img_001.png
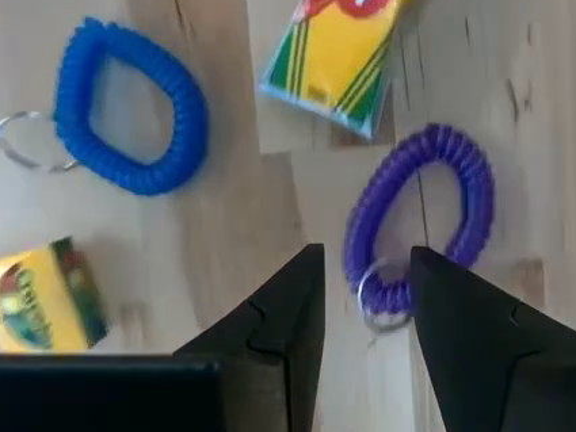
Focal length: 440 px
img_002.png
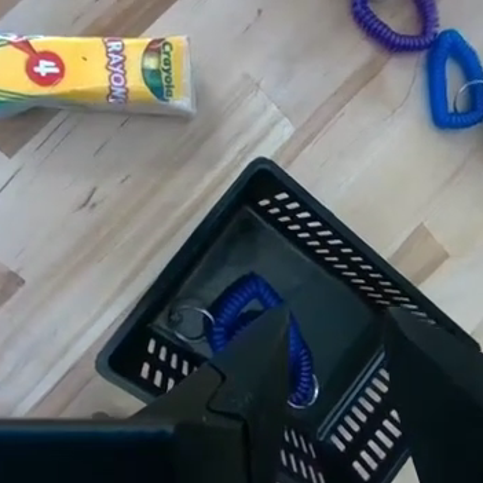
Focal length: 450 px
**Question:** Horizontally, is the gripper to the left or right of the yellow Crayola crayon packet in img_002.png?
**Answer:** right

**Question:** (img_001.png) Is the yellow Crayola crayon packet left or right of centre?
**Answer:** left

